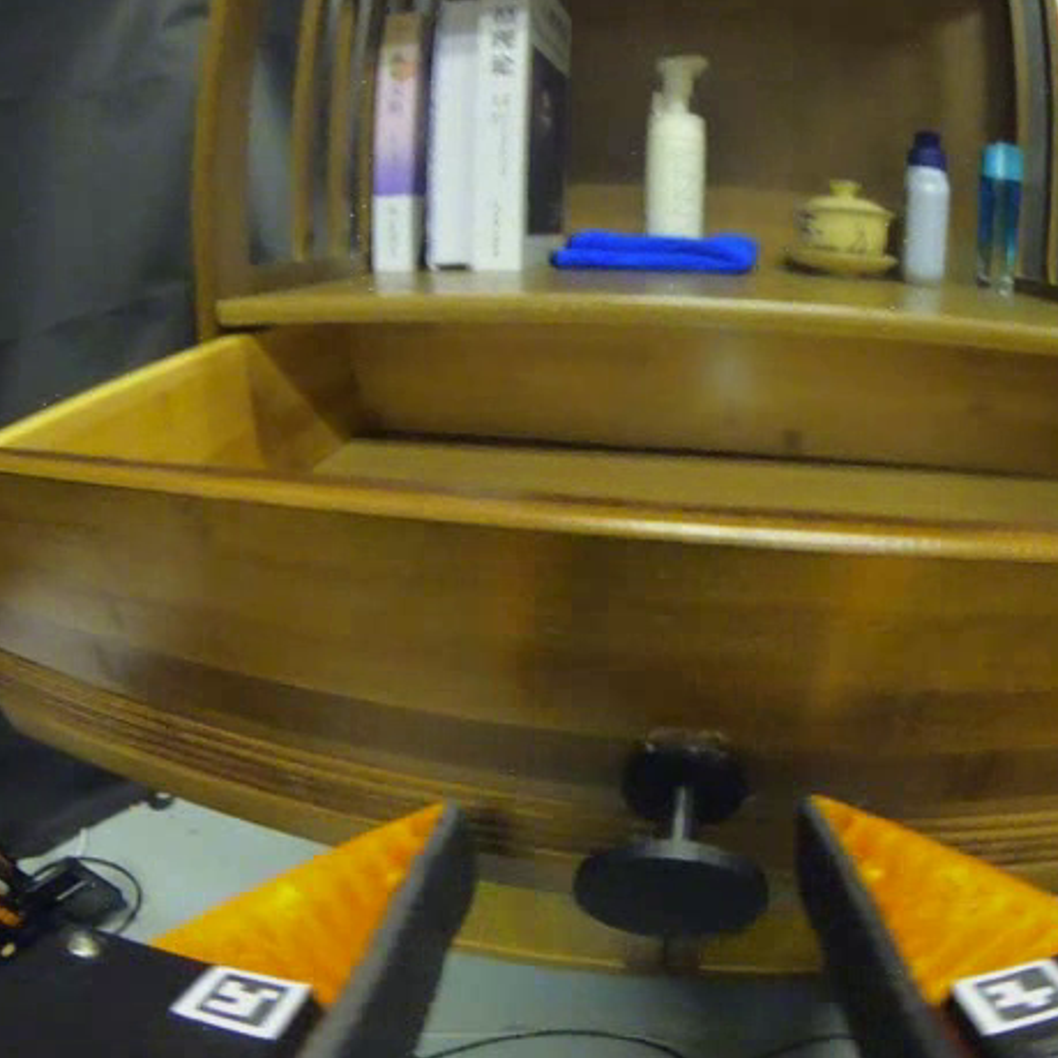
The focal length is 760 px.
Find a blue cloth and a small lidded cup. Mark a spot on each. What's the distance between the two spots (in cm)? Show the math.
Blue cloth: pixel (655, 254), depth ≈ 49.6 cm
Small lidded cup: pixel (842, 224), depth ≈ 50.1 cm
Difference in the image plane ≈ 14.1 cm
Depth difference = 50.1 - 49.6 = 0.5 cm
Distance = √(difference in the image plane² + depth difference²) = √(14.1² + 0.5²) = 14.1 cm
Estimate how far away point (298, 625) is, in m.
0.15
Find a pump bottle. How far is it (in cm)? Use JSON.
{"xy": [674, 150], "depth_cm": 50.1}
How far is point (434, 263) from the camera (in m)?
0.50
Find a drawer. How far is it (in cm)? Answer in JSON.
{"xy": [724, 653], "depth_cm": 14.0}
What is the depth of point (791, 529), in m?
0.13
